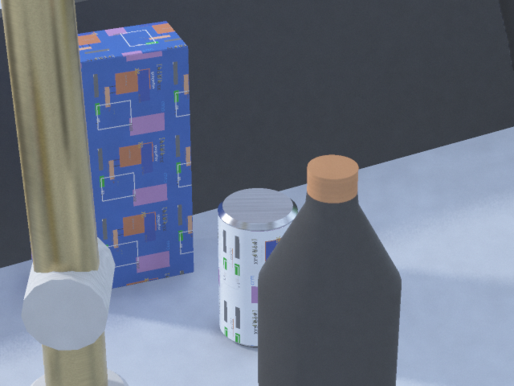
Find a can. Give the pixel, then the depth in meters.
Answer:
(246, 253), 1.170 meters

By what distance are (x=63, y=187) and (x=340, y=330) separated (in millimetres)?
248

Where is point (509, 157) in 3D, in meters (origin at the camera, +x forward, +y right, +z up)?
(1.517, 0.265, 0.038)

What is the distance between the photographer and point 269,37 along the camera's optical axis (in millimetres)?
1495

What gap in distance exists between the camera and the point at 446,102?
1.658 meters

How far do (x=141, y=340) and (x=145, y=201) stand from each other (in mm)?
124

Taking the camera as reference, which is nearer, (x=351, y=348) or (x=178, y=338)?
(x=351, y=348)

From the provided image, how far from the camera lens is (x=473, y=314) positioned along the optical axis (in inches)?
49.73

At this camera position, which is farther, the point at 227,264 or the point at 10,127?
the point at 10,127

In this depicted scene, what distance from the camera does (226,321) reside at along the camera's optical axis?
47.90 inches

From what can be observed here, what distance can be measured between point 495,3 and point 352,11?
0.636 feet

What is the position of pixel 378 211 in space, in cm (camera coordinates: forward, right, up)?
(141.8, 12.0, -1.9)

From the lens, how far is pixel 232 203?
118.8 cm

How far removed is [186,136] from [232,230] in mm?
124

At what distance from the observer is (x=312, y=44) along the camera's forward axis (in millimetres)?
1527

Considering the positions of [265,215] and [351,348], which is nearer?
[351,348]

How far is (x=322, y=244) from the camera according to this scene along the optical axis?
84.5 centimetres

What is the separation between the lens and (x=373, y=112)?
161.0cm
